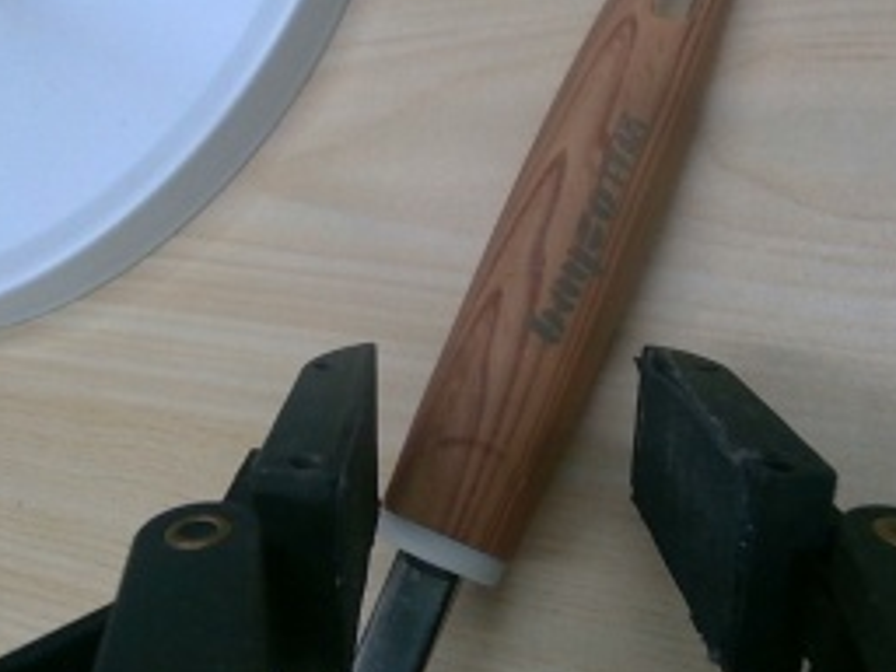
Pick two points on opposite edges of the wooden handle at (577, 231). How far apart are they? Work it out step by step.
True size ≈ 2.3 cm
Edges: (510, 202), (642, 259)
Apparent size = √((642 − 510)² + (259 − 202)²) = 144 px
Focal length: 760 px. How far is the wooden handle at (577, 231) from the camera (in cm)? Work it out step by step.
Distance from the camera = focal length × true size / apparent size = 760 × 2.3 / 144 = 12.1 cm
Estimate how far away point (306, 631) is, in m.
0.07
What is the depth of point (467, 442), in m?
0.11
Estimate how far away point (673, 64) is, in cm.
12.3
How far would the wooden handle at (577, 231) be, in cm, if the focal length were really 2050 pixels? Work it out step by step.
Distance from the camera = focal length × true size / apparent size = 2050 × 2.3 / 144 = 32.7 cm
